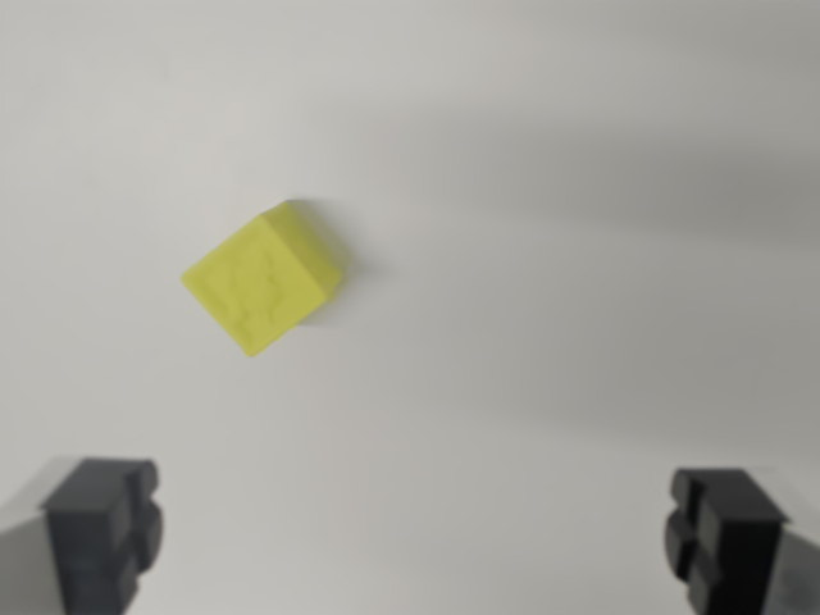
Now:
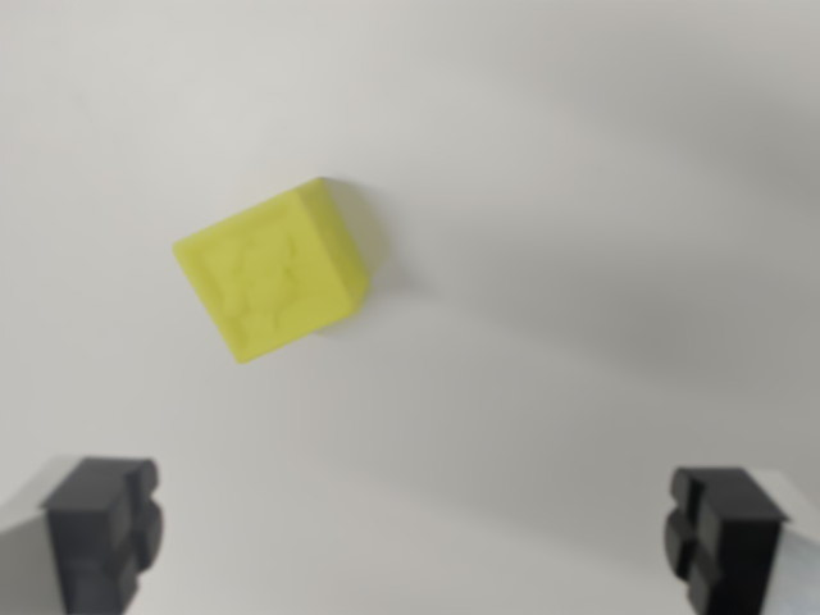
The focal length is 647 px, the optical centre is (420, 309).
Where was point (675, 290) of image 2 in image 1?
[595, 229]
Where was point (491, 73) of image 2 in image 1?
[402, 88]
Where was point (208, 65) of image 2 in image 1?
[182, 133]
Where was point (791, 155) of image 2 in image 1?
[663, 98]
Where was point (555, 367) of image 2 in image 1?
[512, 313]
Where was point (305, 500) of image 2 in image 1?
[336, 463]
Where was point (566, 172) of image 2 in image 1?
[481, 153]
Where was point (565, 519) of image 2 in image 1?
[552, 439]
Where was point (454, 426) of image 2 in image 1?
[441, 379]
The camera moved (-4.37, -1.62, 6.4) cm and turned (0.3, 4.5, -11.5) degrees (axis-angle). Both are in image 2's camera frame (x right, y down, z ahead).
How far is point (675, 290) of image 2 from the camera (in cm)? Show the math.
Match in image 1: (595, 229)
Lens distortion: small
With the camera's turn undone = (595, 229) rotated by (-0.3, -4.5, 11.5) degrees = (554, 265)
Shift in x = 554 − 675 = -121 px
Pixels from centre = 554 − 420 = 134 px
Depth = (focal length × move right − pixels from centre × move ahead) / shift = (647 × (-4.37) − 134 × 6.4) / (-121) = (-2827.39 − 857.6) / (-121) = -3684.99 / (-121) = 30.5 cm
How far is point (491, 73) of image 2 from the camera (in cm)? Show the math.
Match in image 1: (402, 88)
Lens distortion: small
With the camera's turn undone = (402, 88) rotated by (-0.3, -4.5, 11.5) degrees = (396, 87)
Shift in x = 396 − 491 = -95 px
Pixels from centre = 396 − 420 = -24 px
Depth = (focal length × move right − pixels from centre × move ahead) / shift = (647 × (-4.37) − (-24) × 6.4) / (-95) = (-2827.39 − (-153.6)) / (-95) = -2673.79 / (-95) = 28.1 cm
